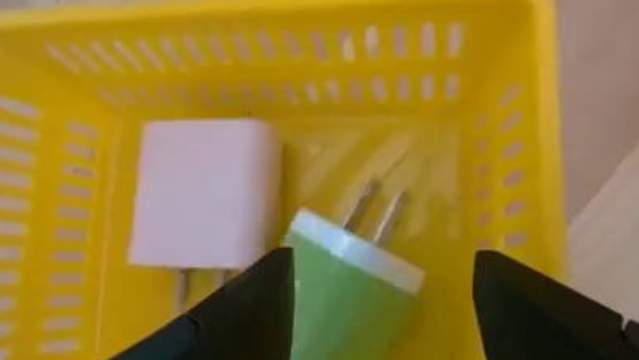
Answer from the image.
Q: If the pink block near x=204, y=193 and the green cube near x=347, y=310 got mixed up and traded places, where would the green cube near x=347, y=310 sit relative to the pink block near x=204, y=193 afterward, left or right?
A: Left
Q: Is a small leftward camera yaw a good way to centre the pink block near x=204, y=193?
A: Yes
